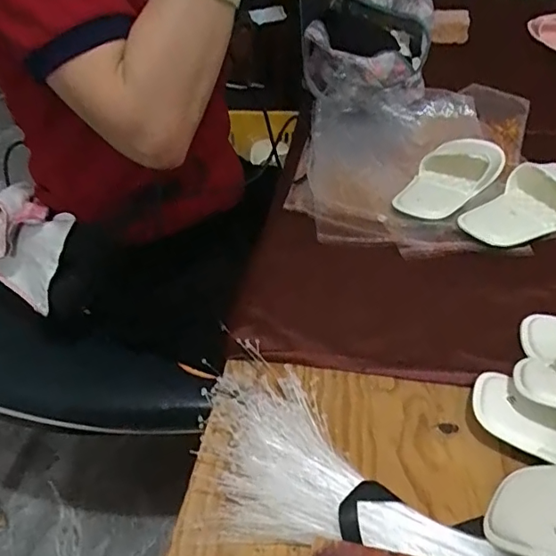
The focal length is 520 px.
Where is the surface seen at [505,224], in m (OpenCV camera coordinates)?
(0.300, -0.070, 0.686)

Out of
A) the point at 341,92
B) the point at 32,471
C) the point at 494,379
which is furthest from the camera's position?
the point at 32,471

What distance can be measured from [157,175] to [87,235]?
0.471 feet

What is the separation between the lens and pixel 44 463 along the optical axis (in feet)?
3.463

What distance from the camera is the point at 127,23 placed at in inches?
18.15

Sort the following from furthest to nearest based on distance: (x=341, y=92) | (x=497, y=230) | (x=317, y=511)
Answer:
(x=341, y=92) → (x=497, y=230) → (x=317, y=511)

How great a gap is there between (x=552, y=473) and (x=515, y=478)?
3.2 centimetres

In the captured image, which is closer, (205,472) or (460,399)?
(205,472)

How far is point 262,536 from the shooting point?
1.247 feet

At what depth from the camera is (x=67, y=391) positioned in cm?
70.3

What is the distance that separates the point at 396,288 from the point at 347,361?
0.124m

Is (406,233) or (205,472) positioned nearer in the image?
(205,472)

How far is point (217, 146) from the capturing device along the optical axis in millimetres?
690

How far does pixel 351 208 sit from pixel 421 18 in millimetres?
459

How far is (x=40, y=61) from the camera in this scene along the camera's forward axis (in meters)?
0.472

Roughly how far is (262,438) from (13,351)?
46.6 centimetres

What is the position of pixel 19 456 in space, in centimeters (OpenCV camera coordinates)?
(-52.1, 36.0, 104.9)

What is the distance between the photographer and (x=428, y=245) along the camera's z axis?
66.2cm

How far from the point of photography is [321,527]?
37.9 centimetres

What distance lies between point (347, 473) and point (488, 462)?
125 mm

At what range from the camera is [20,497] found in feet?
3.468

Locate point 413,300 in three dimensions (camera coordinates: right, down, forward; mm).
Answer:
(150, 25, 575)

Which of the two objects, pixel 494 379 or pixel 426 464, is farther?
pixel 494 379
